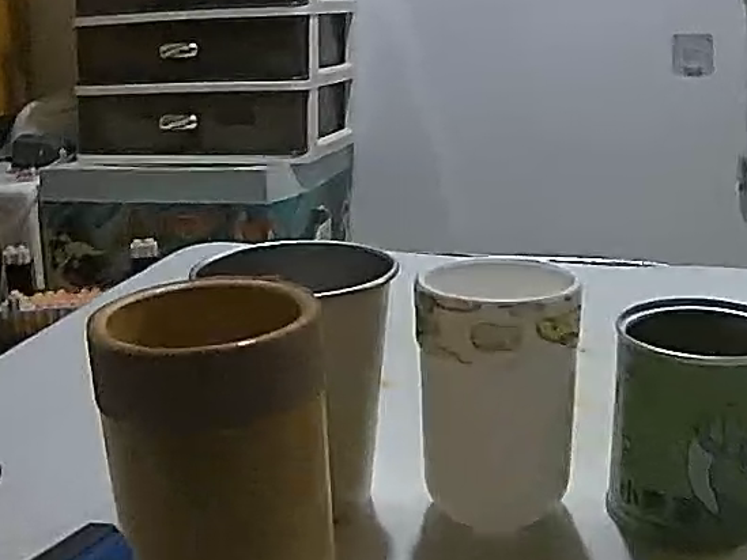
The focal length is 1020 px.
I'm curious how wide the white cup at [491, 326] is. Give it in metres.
Around 0.06 metres, I'd say.
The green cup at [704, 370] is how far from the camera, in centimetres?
Around 36 centimetres.
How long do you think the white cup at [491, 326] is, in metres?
Around 0.11 metres, longest side.
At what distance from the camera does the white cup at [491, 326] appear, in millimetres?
I'd estimate 364 millimetres.
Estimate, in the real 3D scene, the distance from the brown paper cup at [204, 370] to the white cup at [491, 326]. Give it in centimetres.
13 centimetres
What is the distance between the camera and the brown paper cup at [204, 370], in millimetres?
That's 267 millimetres.
